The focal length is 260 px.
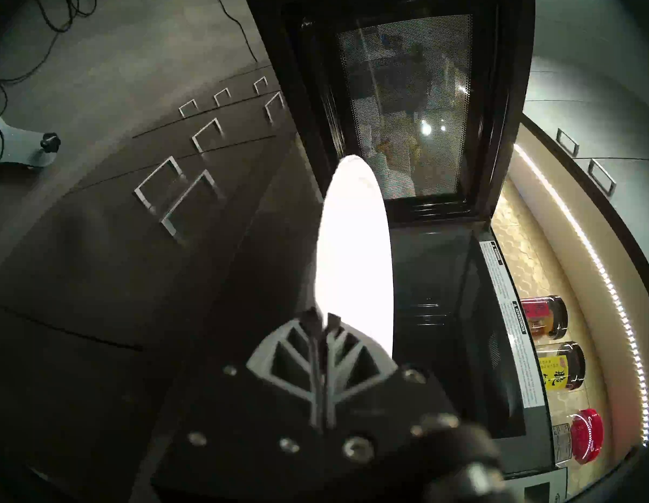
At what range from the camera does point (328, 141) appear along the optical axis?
35.9 cm

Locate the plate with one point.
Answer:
(352, 254)

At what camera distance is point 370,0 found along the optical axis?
21.8cm

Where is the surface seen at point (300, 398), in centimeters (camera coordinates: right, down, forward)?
(-0.6, 4.0, 6.8)

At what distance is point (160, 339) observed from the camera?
0.555 feet

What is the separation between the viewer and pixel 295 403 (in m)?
0.066

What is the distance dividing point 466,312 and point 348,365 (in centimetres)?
63.0

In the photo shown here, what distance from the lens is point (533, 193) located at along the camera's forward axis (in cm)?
87.6

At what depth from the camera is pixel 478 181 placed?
397mm

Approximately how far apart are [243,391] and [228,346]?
0.141 meters

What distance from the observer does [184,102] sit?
1206 mm

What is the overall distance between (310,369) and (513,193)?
49.42 inches

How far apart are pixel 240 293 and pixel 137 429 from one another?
0.390ft

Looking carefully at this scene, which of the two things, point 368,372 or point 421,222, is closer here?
point 368,372

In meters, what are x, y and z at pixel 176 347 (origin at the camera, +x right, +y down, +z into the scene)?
(-0.096, 0.063, 0.160)

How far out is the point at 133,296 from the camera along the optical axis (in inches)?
8.52

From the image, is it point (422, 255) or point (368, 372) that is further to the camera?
point (422, 255)

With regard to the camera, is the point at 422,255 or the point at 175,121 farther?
the point at 175,121
